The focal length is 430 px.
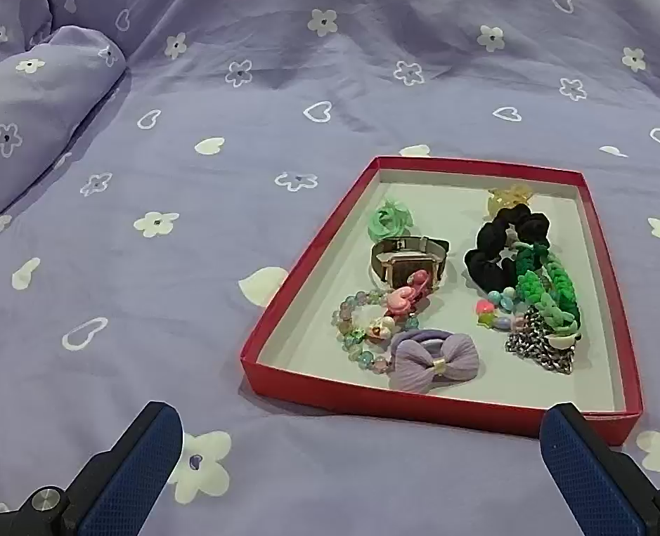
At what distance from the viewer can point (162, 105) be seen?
575mm

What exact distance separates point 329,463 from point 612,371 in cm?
16.8

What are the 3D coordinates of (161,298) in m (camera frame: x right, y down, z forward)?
(-0.125, 0.021, 0.305)

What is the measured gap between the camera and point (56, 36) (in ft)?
1.86

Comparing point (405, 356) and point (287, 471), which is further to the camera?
point (405, 356)

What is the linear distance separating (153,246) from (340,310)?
184 millimetres

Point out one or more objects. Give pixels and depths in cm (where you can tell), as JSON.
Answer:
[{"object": "watch", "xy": [408, 263], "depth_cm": 29.1}, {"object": "shallow red tray", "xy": [269, 345], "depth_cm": 25.8}, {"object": "black scrunchie", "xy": [497, 243], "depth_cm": 30.4}, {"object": "green braided band", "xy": [550, 289]}, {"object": "lilac bow", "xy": [436, 364], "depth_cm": 22.5}]

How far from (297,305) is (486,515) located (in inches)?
7.15

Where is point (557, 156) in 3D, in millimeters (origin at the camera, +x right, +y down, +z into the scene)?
(255, -130, 434)

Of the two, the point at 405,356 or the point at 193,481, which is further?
the point at 405,356

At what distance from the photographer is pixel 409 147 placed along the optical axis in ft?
1.59

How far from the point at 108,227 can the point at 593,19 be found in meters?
0.72

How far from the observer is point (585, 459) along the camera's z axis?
0.08 metres

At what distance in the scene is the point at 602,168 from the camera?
408 millimetres

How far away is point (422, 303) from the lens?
0.951 ft

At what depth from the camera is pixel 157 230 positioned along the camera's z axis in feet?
1.24

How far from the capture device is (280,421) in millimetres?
212

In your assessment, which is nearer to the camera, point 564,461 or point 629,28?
point 564,461
